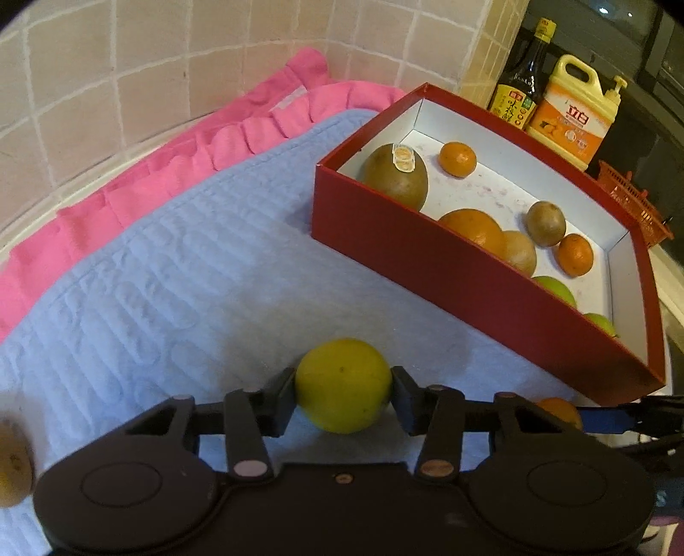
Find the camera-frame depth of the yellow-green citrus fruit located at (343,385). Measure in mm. 121 millimeters
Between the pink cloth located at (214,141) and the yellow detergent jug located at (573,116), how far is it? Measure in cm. 58.5 centimeters
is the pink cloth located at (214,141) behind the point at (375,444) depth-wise yep
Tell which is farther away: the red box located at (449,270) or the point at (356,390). the red box located at (449,270)
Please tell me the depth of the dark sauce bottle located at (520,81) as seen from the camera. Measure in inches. 16.1 inches
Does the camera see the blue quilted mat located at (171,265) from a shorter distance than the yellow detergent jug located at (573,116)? yep
